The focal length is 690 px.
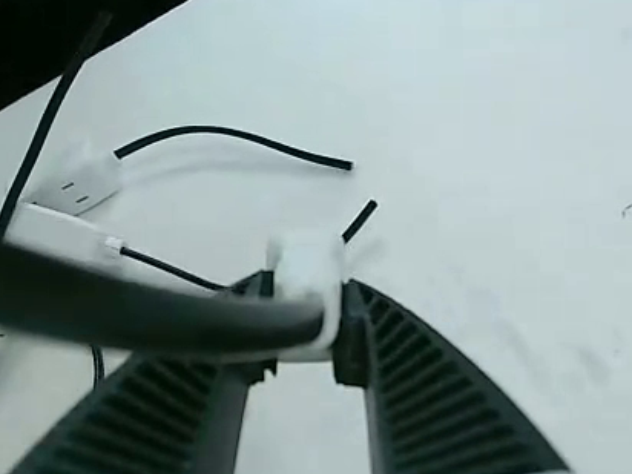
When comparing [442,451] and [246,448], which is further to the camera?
[246,448]

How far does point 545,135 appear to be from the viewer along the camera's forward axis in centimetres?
28.1

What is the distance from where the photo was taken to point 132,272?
0.32 metres

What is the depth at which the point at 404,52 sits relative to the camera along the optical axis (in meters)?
0.34

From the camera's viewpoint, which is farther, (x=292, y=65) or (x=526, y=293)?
(x=292, y=65)

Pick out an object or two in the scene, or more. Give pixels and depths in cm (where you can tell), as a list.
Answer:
- white two-prong plug (306,270)
- white socket (74,183): 34.2 cm

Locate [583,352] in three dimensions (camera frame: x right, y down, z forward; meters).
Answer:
(0.089, 0.038, 0.232)

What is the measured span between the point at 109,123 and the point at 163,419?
12.71 inches

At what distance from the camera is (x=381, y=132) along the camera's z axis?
12.40 inches

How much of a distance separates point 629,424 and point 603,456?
0.01 metres

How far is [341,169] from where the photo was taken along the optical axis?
31.2cm

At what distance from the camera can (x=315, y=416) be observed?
0.833 feet

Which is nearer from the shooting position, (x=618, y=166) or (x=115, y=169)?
(x=618, y=166)

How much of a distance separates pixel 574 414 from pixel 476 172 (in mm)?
105

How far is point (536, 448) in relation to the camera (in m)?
0.09

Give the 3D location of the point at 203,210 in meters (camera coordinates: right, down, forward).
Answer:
(-0.053, -0.012, 0.329)

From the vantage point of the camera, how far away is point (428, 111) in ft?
1.02

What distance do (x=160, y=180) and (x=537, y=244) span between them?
7.44 inches
